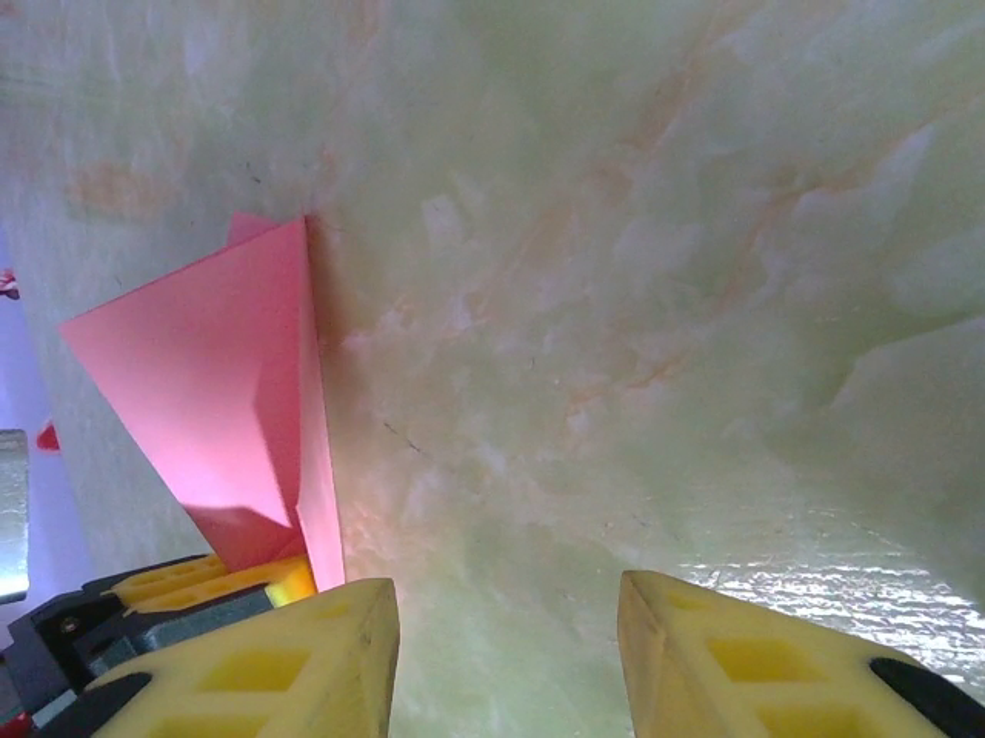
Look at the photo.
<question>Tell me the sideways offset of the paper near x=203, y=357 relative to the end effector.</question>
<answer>Left 10.6cm</answer>
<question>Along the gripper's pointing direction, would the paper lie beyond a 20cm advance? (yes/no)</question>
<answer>No</answer>
